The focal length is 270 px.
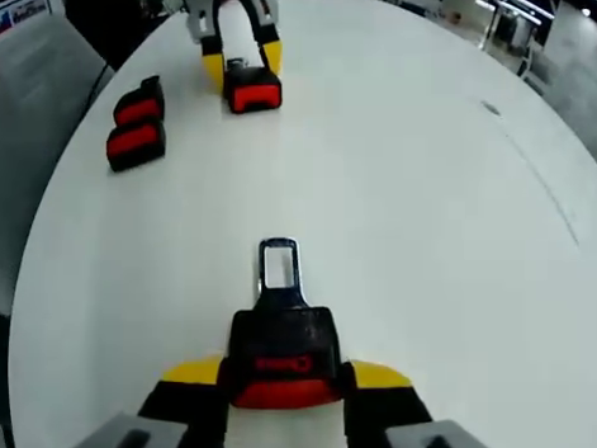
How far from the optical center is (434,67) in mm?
399

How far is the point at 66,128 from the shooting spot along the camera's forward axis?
253mm

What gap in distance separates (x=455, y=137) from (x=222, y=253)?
10.75 inches

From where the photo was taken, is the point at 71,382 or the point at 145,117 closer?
the point at 71,382

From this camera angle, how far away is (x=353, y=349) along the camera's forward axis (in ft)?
0.426

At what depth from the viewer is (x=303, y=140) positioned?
0.222 meters

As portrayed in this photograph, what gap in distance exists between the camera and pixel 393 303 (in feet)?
0.478

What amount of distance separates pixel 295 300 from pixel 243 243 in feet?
0.165

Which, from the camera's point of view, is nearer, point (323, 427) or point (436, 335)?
point (323, 427)

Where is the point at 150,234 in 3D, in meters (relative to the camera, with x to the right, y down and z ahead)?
(-0.099, 0.005, 0.160)

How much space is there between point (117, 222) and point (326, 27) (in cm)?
58.4

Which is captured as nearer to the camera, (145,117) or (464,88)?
(145,117)

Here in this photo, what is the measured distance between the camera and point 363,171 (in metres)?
0.205

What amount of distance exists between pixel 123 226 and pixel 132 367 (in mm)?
99

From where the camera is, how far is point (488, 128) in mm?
291

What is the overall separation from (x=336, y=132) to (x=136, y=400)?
0.250 meters

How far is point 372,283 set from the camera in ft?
0.500

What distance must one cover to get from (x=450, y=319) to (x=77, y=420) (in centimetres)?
23.9

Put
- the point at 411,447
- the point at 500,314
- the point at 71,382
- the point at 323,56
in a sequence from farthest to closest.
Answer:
1. the point at 323,56
2. the point at 500,314
3. the point at 71,382
4. the point at 411,447

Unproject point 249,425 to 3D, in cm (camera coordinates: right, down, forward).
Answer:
(-2.2, 9.8, 10.3)

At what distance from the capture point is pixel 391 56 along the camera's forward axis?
394 mm

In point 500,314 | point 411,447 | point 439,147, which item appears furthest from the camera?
point 439,147

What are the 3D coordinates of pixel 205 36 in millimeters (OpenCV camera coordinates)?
(-89, -199, 217)
